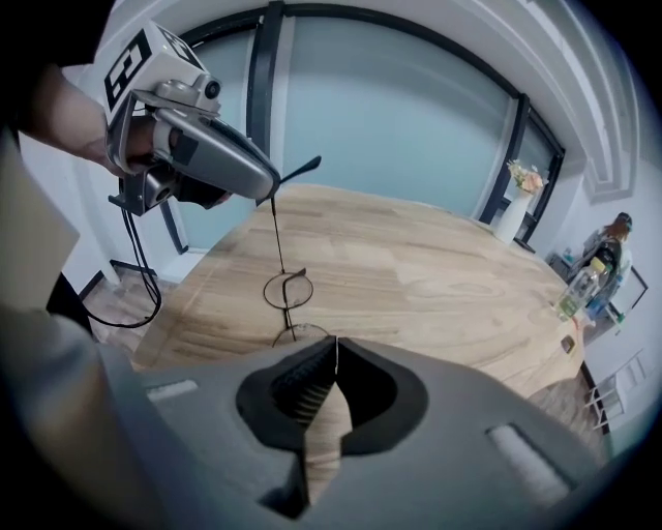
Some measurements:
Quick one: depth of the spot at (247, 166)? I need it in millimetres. That's 91 mm.
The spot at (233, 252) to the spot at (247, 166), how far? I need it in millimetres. Estimated: 161 mm.
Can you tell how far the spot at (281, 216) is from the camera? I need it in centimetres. It's roughly 32.9 cm from the lens.
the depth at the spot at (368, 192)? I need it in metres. Close to 0.992 m.
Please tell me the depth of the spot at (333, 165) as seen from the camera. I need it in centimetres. Around 88.6 cm.
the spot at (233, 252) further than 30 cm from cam No.
